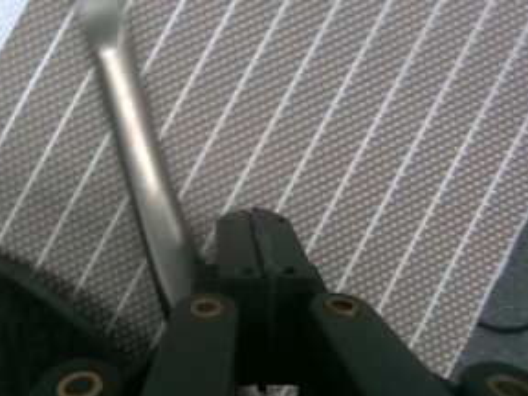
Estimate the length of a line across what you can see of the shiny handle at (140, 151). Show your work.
True span ≈ 1.1 cm
Opposite edges: (120, 157), (158, 146)
Span in the image = √((158 − 120)² + (157 − 146)²) = 40 px
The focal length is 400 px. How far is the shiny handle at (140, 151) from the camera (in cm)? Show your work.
Distance from the camera = focal length × true span ÷ span in the image = 400 × 1.1 ÷ 40 = 11.0 cm
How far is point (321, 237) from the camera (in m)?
0.112
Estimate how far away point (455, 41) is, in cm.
11.4
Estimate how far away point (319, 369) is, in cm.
6.6
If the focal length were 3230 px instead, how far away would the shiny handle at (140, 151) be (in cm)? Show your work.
Distance from the camera = focal length × true span ÷ span in the image = 3230 × 1.1 ÷ 40 = 88.8 cm
